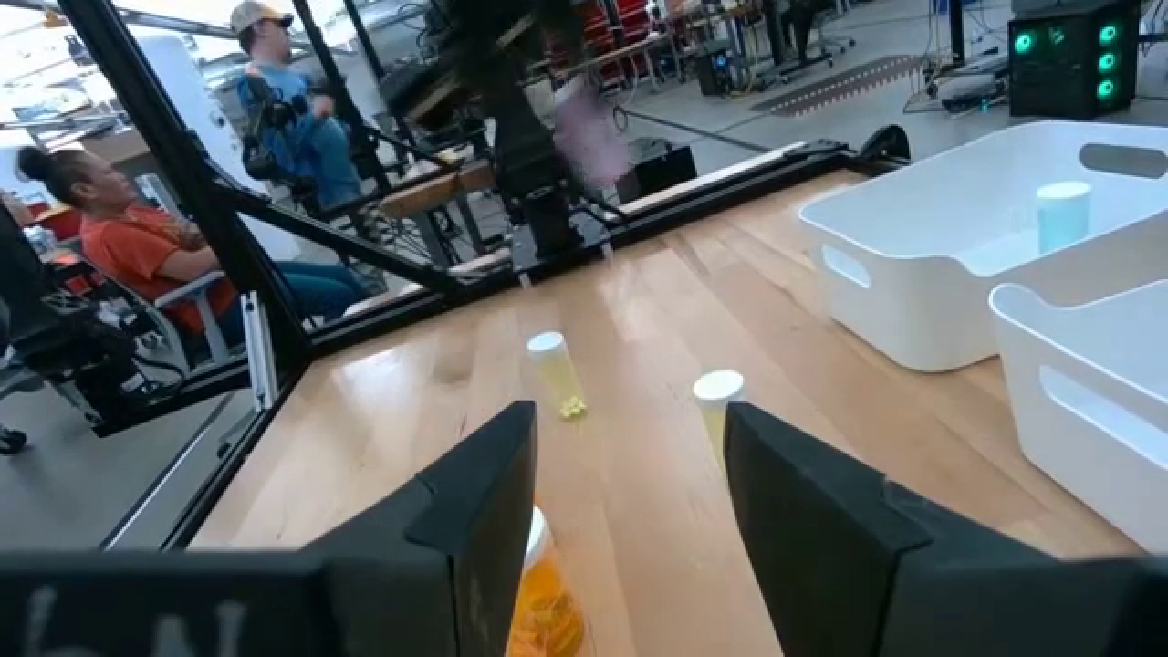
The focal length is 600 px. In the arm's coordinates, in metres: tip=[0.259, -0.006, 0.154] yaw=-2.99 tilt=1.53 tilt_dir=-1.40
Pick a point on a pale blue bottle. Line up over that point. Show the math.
Pale blue bottle: pixel (1063, 212)
Where the gripper would land: below the picture
Offset right in the picture ≈ 0.247 m
Offset up in the picture ≈ 0.248 m
Picture right, in the arm's axes = (cos(yaw), sin(yaw)) = (cos(-2.99), sin(-2.99)) = (-0.989, -0.151)
Picture up, in the arm's axes = (-sin(yaw), cos(yaw)) = (0.151, -0.989)
Move = offset right × picture right + offset up × picture up = 0.247 × (-0.989, -0.151) + 0.248 × (0.151, -0.989) = (-0.207, -0.283) m
New position = tip + move = (0.259, -0.006) + (-0.207, -0.283) = (0.052, -0.289) m
Distance to move = √((-0.207)² + (-0.283)²) = 0.351 m
Lined up before the move (within 0.02 m)? 0.351 ≥ 0.02, so no
